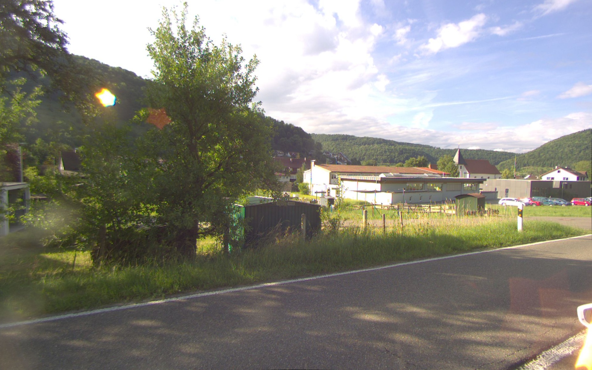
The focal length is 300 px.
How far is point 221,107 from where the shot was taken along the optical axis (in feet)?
20.3

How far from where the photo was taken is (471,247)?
768 cm

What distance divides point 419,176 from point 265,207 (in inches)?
2306

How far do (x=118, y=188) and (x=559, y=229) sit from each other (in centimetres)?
1345

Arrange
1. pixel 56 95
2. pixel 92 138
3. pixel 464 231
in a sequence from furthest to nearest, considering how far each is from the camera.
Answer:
1. pixel 464 231
2. pixel 56 95
3. pixel 92 138

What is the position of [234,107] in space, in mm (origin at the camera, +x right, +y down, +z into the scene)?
(-1217, -1459, 5805)

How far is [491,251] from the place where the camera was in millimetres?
7206

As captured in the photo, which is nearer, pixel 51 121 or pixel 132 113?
pixel 51 121

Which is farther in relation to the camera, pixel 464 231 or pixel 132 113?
pixel 464 231

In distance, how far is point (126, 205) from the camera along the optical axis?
21.1 ft

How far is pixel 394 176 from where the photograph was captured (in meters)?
58.3

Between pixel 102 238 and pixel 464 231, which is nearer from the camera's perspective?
pixel 102 238

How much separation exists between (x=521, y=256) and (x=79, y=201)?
31.5 feet

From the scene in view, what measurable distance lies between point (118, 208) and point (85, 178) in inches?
42.6

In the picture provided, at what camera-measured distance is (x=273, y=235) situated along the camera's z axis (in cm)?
729

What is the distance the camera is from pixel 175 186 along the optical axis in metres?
5.74

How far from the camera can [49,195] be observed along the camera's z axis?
19.9 feet

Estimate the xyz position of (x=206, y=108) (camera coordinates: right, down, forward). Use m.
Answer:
(-1.88, -1.56, 6.22)

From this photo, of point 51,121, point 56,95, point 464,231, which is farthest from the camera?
point 464,231

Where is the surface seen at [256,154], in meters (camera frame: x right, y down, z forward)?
(-0.88, -0.68, 6.46)

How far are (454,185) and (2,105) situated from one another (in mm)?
73838

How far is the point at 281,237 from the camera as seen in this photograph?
7979mm

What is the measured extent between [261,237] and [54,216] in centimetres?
470
